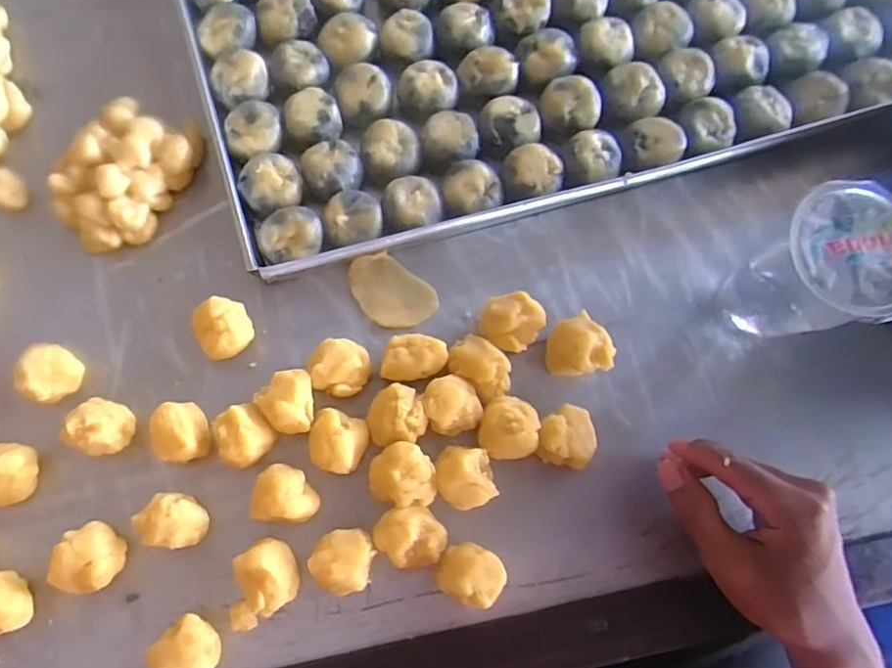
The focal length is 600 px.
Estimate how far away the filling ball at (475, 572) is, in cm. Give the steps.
Opposite edges: (440, 557), (501, 593)
True size ≈ 3.9 cm
Size in the image = √((501 − 440)² + (593 − 557)²) = 71 px
Distance = focal length × true size / size in the image = 600 × 3.9 / 71 = 33.0 cm
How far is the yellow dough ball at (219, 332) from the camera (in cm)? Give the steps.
Opposite edges: (220, 296), (220, 361)
True size ≈ 3.9 cm
Size in the image = 361 − 296 = 65 px
Distance = focal length × true size / size in the image = 600 × 3.9 / 65 = 36.0 cm
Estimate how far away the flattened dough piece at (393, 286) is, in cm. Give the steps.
Opposite edges: (350, 264), (427, 320)
True size ≈ 6.1 cm
Size in the image = √((427 − 350)² + (320 − 264)²) = 95 px
Distance = focal length × true size / size in the image = 600 × 6.1 / 95 = 38.5 cm
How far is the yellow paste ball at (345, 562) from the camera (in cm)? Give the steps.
Opposite edges: (307, 561), (372, 561)
True size ≈ 3.6 cm
Size in the image = 372 − 307 = 65 px
Distance = focal length × true size / size in the image = 600 × 3.6 / 65 = 33.2 cm
